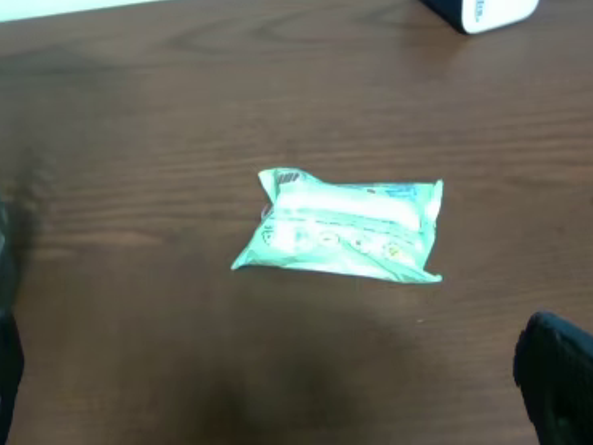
I need the approach-axis distance from the fingertips to the small greenish packet at (348, 229). Report lengths in centimetres.
roughly 19.6 centimeters
The small greenish packet at (348, 229): left or right of the hand?
right
